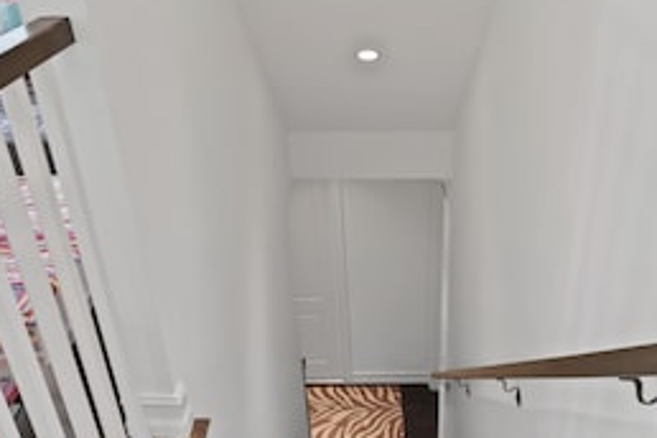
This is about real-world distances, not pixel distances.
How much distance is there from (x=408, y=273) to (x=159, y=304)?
3.78 metres

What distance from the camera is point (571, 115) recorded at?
1.82m

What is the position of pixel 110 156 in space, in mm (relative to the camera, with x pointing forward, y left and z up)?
(1647, 431, 119)

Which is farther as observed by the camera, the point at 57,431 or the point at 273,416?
the point at 273,416

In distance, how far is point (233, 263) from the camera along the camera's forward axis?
2842 mm

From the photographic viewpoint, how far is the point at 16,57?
4.38 feet

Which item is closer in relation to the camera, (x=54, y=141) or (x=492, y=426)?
(x=54, y=141)

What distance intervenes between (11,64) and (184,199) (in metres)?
0.87

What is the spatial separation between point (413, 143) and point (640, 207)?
2.75 m

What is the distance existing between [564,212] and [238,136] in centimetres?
143

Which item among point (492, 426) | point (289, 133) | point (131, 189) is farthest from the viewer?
point (289, 133)

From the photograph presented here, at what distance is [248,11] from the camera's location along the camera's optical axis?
2.97 meters

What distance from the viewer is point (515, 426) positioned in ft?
9.28

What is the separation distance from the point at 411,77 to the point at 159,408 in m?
2.01

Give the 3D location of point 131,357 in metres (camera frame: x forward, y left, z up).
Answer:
(1.91, 0.46, -0.33)

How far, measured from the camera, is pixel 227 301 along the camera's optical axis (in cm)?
272

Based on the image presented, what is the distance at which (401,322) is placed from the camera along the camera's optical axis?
570 centimetres

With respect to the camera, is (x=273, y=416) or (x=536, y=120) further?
(x=273, y=416)

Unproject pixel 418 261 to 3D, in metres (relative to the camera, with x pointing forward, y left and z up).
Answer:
(5.47, -0.64, -0.30)

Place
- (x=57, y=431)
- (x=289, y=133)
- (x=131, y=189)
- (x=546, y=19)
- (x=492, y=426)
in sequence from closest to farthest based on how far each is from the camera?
1. (x=57, y=431)
2. (x=131, y=189)
3. (x=546, y=19)
4. (x=492, y=426)
5. (x=289, y=133)

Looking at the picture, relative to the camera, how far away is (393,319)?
5695mm

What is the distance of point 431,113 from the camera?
387cm

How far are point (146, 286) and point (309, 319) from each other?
3.99 m
